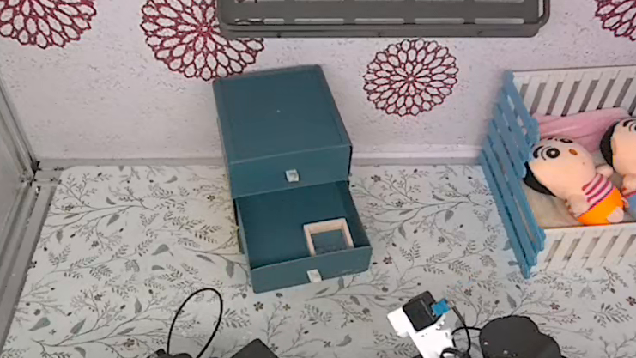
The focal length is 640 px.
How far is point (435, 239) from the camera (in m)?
1.129
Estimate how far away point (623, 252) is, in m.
1.063
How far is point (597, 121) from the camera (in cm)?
114.3
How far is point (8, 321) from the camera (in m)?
1.030
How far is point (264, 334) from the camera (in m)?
1.004
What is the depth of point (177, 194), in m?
1.194
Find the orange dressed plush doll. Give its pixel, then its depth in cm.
(590, 193), 104.3 cm
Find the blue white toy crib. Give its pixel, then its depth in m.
(599, 166), 1.089 m
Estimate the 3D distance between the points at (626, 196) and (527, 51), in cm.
30.0
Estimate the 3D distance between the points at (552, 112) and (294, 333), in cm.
61.9
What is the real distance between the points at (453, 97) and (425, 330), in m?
0.645
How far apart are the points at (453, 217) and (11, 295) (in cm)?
78.1
